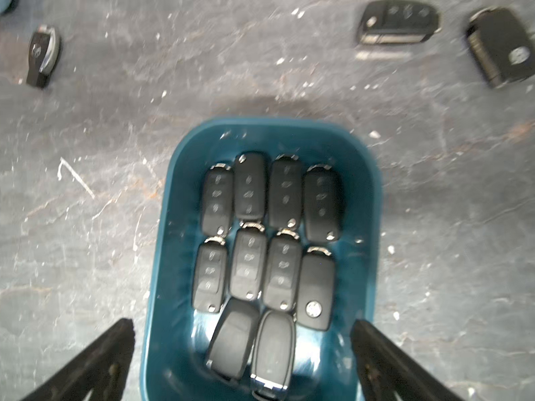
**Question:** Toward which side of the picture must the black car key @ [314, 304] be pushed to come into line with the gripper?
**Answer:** Left

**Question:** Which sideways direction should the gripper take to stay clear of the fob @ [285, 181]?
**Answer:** Left

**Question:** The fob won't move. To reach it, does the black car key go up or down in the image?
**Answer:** Up

